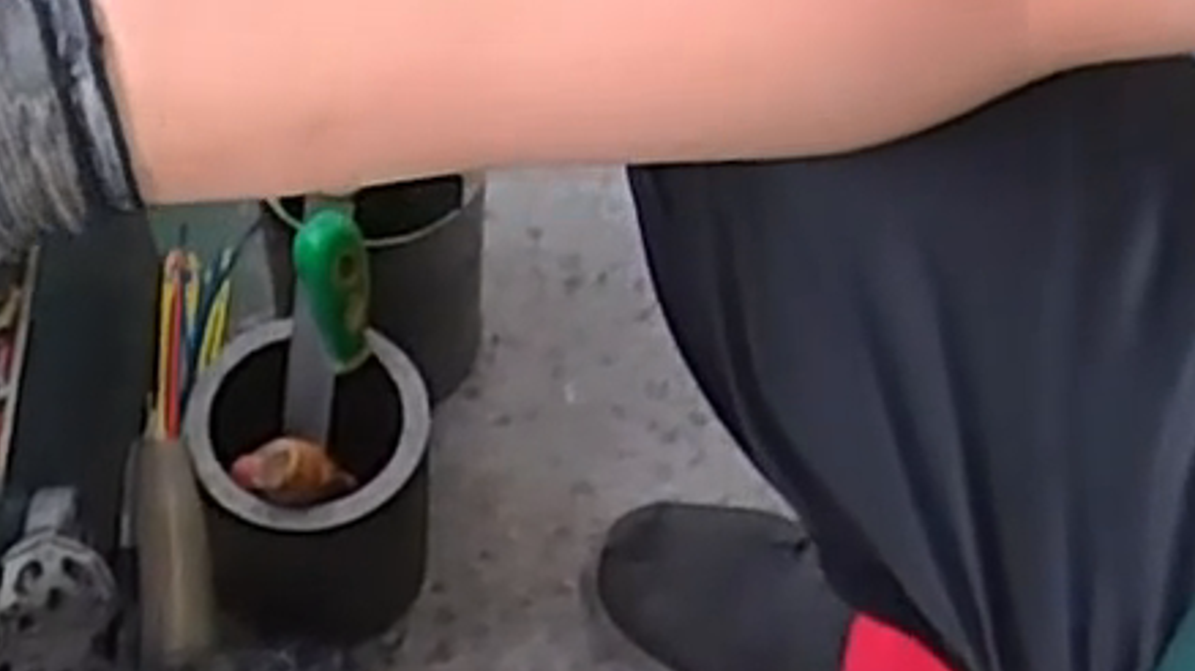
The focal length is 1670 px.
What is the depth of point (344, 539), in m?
0.789
